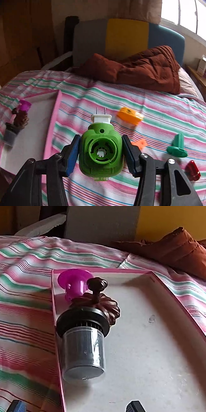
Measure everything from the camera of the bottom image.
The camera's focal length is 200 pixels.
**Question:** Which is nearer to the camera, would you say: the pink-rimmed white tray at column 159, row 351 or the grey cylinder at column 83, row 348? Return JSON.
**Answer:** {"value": "grey cylinder"}

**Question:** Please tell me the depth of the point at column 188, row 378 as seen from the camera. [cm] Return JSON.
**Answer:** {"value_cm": 21.9}

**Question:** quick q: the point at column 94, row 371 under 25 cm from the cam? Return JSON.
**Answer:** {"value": true}

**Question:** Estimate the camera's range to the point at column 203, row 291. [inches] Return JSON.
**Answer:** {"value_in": 16.9}

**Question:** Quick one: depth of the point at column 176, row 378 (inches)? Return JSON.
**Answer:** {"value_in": 8.6}

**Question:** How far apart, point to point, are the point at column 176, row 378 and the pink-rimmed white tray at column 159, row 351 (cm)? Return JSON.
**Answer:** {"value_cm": 4.4}

